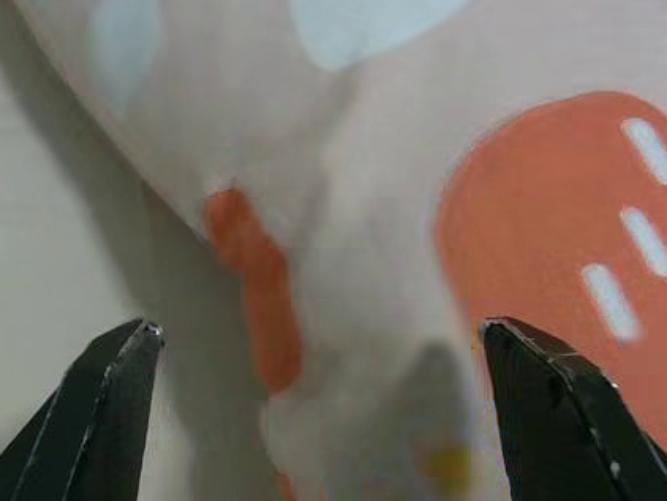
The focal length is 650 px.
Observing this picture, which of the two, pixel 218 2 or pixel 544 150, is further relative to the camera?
pixel 218 2

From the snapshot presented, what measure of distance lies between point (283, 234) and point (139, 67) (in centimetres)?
7.4

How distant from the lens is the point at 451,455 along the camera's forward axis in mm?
120

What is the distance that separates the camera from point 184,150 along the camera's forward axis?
16.8 centimetres

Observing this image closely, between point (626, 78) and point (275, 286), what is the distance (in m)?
0.089

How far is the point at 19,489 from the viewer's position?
0.068 metres

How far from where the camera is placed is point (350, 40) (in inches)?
6.05

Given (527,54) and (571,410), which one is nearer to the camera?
(571,410)

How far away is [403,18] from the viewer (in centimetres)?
15.4

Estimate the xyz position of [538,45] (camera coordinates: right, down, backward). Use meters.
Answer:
(0.045, -0.045, -0.150)

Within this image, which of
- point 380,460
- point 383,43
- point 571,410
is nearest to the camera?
point 571,410

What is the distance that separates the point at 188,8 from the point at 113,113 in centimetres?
4.0

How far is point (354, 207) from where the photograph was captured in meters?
0.139

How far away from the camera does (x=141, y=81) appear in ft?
0.591

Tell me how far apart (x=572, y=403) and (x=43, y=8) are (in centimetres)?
20.0

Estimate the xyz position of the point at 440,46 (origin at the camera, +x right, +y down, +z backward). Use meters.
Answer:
(0.023, -0.045, -0.150)

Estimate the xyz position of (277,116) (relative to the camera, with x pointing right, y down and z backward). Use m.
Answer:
(-0.013, -0.031, -0.154)

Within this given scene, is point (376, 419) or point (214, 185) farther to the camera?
point (214, 185)

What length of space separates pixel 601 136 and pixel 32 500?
0.410 ft

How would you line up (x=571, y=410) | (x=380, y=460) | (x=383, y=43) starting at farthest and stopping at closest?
(x=383, y=43) > (x=380, y=460) > (x=571, y=410)

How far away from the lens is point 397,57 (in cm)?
15.0

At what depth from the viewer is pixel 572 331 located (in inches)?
5.00
